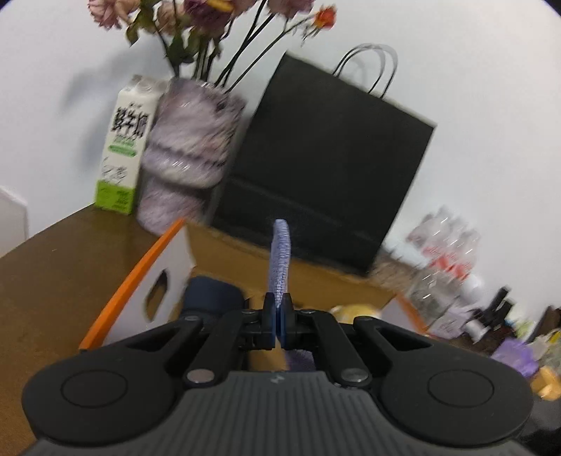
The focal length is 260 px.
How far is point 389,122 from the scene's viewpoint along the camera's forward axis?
0.33 metres

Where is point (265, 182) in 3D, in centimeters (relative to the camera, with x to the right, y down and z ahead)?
(-1.8, -7.3, 36.1)

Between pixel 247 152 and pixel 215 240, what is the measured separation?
5.03 inches

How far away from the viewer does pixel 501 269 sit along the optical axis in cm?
54.4

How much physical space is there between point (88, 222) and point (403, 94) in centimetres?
58.6

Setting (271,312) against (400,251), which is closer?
(271,312)

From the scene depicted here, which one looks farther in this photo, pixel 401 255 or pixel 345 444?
pixel 401 255

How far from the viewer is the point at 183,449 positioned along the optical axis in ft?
0.11

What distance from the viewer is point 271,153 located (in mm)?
348

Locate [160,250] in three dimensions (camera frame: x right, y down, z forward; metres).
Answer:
(-0.112, 0.014, 0.232)

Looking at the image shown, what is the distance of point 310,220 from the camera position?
0.38 metres

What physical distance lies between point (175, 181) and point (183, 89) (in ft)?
0.42

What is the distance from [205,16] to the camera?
20.5 centimetres

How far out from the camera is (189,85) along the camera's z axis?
29.2 centimetres

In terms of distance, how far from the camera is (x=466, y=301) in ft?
1.63

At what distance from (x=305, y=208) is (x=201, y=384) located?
0.33 meters

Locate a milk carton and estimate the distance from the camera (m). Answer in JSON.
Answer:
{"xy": [123, 151], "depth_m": 0.349}
